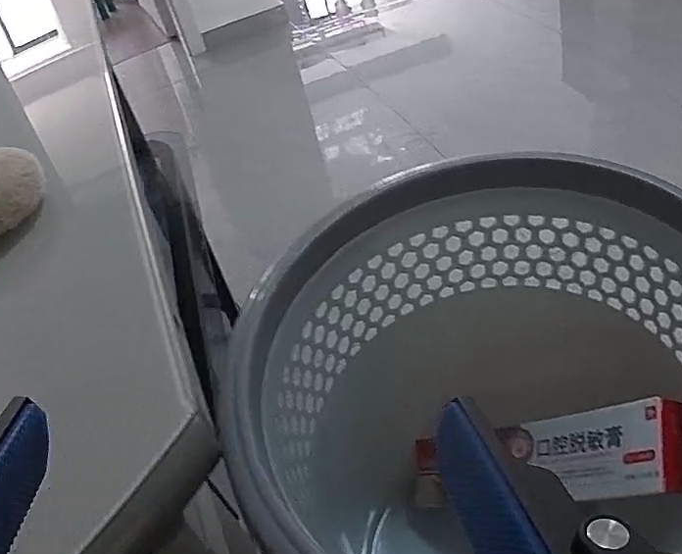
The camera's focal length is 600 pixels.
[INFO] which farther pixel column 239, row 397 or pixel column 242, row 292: pixel column 242, row 292
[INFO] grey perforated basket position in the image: column 521, row 409
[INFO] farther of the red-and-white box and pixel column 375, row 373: pixel column 375, row 373
